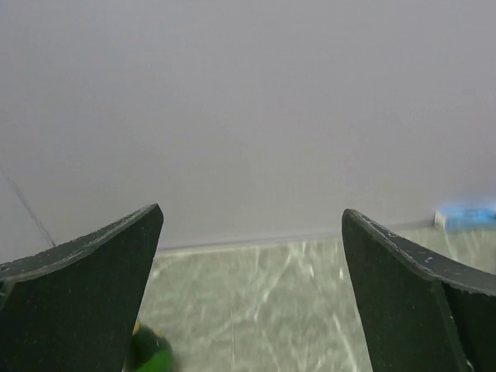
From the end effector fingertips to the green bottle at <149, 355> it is 35.7 centimeters.
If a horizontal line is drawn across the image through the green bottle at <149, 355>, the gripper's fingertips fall above it.
